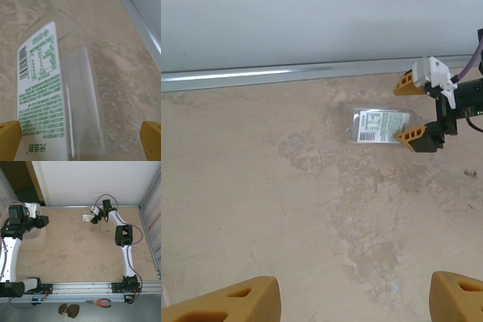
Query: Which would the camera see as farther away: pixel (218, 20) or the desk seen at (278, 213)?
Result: Pixel (218, 20).
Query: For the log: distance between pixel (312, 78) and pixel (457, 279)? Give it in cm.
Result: About 58.3 cm.
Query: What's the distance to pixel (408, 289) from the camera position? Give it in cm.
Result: About 44.7 cm.
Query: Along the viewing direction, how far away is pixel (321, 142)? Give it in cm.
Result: About 55.2 cm.
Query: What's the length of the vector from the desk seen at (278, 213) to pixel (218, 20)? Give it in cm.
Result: About 35.4 cm.
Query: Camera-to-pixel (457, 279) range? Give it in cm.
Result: About 8.1 cm.
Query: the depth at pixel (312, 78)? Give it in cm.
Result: About 63.0 cm.
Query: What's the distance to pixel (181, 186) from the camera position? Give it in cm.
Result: About 45.6 cm.
